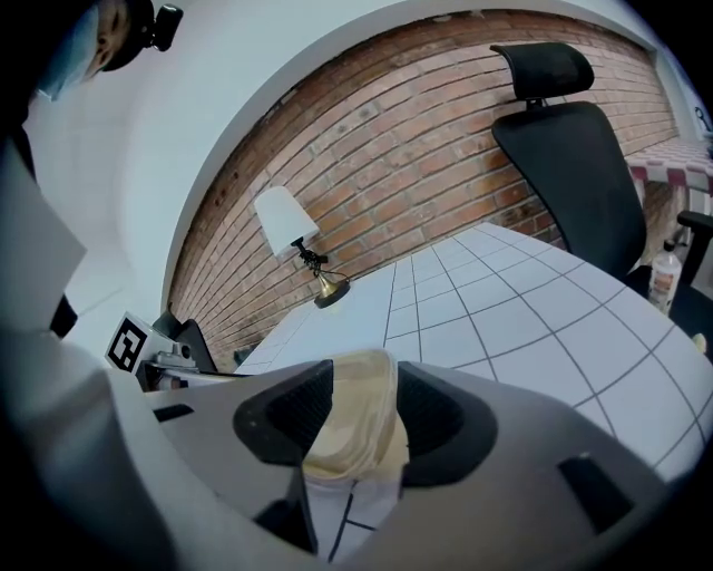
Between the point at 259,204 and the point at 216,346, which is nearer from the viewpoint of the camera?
the point at 259,204

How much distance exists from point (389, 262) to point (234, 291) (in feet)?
2.89

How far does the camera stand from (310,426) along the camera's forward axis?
75 mm

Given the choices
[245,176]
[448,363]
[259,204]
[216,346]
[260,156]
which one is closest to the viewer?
[448,363]

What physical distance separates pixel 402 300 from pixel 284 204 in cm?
40.3

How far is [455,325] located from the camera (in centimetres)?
18.8

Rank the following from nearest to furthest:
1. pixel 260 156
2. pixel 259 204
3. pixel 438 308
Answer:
pixel 438 308 → pixel 259 204 → pixel 260 156

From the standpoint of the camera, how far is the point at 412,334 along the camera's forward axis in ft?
0.71

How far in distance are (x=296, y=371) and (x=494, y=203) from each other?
611mm

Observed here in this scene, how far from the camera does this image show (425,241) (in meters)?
0.51

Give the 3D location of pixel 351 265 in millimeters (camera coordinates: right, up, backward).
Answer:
(-33, 60, -603)

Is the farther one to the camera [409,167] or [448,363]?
[409,167]

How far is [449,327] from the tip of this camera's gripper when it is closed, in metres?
0.14

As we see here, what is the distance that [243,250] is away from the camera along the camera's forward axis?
697mm

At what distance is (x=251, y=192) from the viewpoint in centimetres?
56.4

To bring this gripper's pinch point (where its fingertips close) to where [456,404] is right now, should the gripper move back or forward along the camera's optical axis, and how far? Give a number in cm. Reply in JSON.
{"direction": "back", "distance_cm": 5.4}

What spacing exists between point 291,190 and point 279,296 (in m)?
0.48

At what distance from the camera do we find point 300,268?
662mm

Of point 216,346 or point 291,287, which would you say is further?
point 216,346

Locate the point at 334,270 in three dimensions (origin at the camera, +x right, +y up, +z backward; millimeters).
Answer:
(-97, 46, -627)

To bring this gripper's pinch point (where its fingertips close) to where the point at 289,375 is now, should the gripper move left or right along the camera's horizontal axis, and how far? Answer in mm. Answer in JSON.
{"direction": "left", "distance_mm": 30}

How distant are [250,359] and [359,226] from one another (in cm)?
55.9

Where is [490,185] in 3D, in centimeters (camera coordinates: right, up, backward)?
(38.3, 28.6, -38.4)

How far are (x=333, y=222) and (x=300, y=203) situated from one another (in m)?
0.14

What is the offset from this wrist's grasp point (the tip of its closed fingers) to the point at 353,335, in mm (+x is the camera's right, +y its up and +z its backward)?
(-5, -41, -187)

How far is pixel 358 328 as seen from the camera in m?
0.31

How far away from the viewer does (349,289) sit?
541 mm
